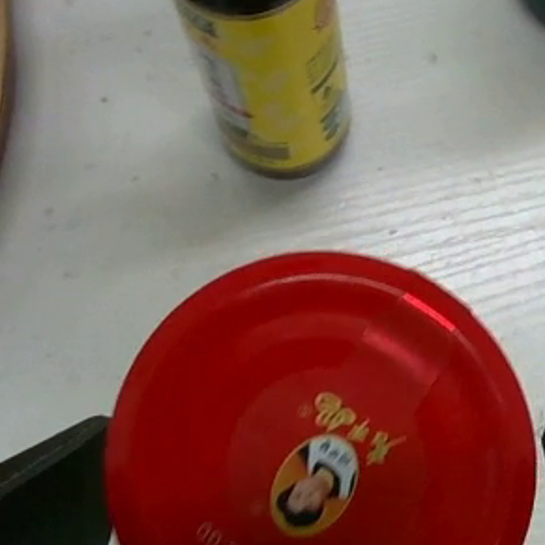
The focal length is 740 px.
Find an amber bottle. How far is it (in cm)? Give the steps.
Location: (251, 36)
Opposite edges: (185, 33), (337, 11)
Span in the image = √((337 − 185)² + (33 − 11)²) = 154 px
Real span ≈ 3.6 cm
Distance from the camera = focal length × real span / span in the image = 740 × 3.6 / 154 = 17.3 cm
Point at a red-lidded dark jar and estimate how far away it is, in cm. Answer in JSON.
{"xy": [321, 465], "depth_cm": 11.1}
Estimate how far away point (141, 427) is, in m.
0.110
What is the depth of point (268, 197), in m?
0.254
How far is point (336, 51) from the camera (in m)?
0.193
